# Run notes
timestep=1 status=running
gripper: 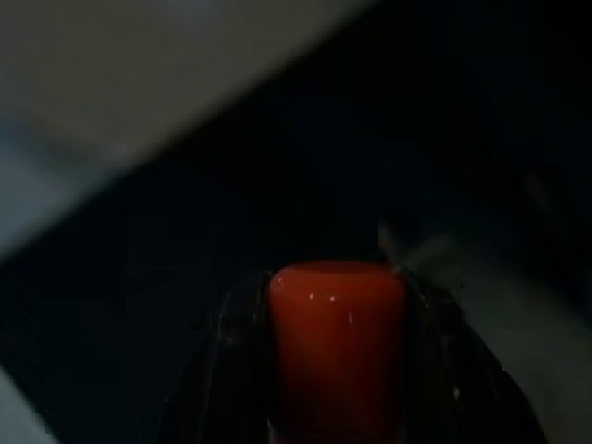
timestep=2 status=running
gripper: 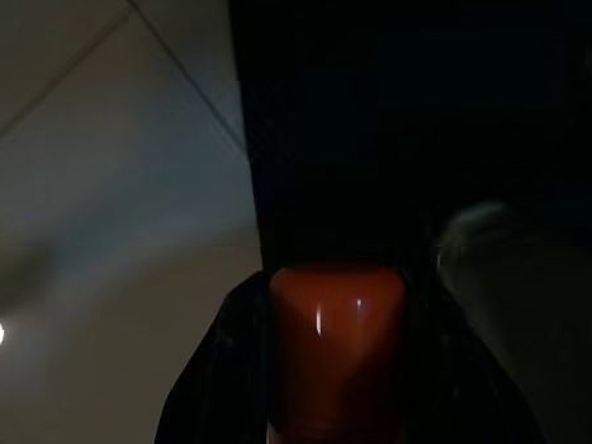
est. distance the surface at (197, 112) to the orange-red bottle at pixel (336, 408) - 60.5 centimeters
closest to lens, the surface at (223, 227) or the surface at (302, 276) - the surface at (302, 276)
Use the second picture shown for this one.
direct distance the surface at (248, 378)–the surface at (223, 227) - 59.6 centimeters
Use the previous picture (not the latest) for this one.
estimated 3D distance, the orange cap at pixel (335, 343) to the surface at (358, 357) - 0.5 centimeters
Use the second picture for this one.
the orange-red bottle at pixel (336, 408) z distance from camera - 9.0 centimeters
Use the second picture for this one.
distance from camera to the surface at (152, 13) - 64.8 centimeters
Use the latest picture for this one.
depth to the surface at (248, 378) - 7.7 centimeters
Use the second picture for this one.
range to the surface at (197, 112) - 65.6 centimeters
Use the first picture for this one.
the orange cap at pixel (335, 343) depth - 8.8 centimeters
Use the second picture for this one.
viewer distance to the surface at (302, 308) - 9.2 centimeters
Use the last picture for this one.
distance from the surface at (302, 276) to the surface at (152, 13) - 63.7 centimeters
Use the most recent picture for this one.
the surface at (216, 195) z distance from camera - 66.5 centimeters
